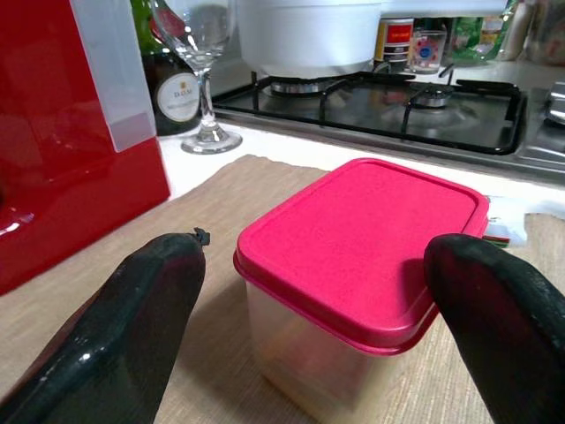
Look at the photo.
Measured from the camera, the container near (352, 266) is 111 millimetres away.
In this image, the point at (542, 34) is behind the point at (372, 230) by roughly 550 millimetres.
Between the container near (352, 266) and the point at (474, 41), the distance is 729 millimetres.
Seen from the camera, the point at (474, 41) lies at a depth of 663 millimetres.
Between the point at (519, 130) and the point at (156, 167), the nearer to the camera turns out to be the point at (156, 167).
